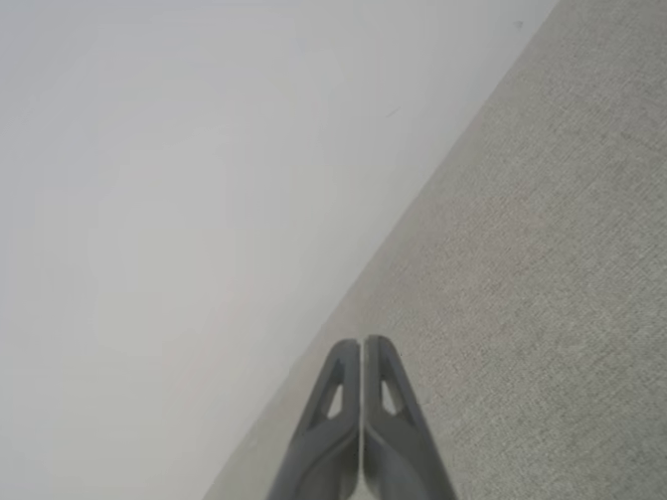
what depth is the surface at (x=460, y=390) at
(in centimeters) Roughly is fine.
Around 23 cm.

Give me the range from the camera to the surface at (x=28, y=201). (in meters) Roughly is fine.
Around 0.51 m.

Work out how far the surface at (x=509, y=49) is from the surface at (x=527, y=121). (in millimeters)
Around 270 mm.

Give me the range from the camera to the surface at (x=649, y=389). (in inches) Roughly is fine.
Around 6 in.

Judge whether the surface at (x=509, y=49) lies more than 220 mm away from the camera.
Yes.

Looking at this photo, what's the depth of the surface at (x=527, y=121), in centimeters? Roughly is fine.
Around 30 cm.

